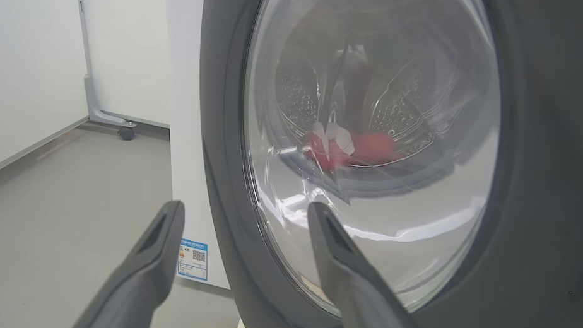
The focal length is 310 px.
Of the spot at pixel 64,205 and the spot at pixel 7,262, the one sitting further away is the spot at pixel 64,205.
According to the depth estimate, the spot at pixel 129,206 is 76.1 centimetres from the camera.
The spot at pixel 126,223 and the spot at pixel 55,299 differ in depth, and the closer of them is the spot at pixel 55,299.
